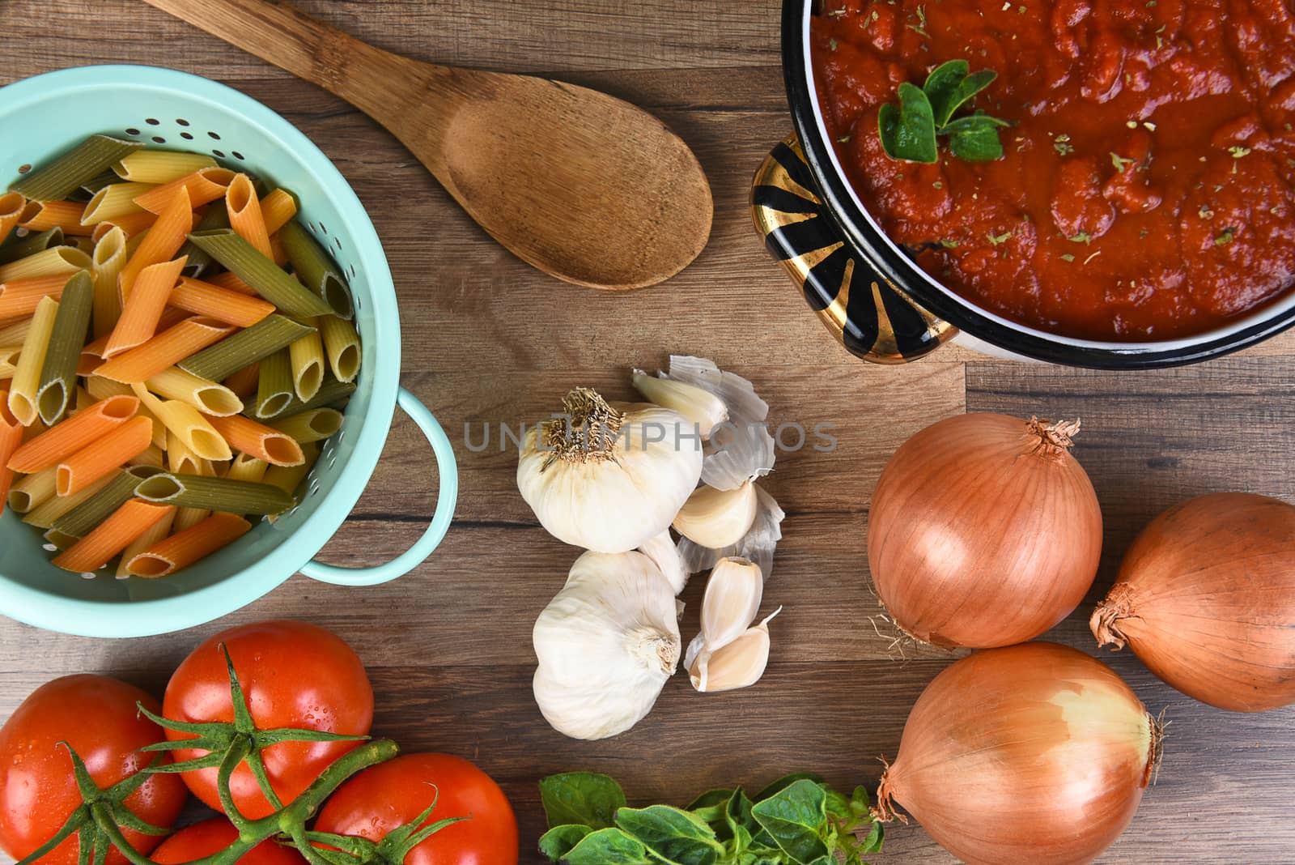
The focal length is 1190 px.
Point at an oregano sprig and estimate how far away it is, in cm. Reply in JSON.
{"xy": [939, 119], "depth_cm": 34.6}
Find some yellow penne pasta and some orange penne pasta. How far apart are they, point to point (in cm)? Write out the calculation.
Yellow penne pasta: at (31, 363), depth ≈ 37.6 cm
Orange penne pasta: at (165, 350), depth ≈ 38.2 cm
Offset in the image plane ≈ 4.0 cm
Depth offset = 38.2 − 37.6 = 0.6 cm
Distance = √(offset in the image plane² + depth offset²) = √(4.0² + 0.6²) = 4.0 cm
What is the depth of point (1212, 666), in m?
0.430
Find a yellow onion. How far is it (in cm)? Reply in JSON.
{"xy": [984, 531], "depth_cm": 42.2}
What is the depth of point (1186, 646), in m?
0.432
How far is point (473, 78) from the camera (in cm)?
46.0
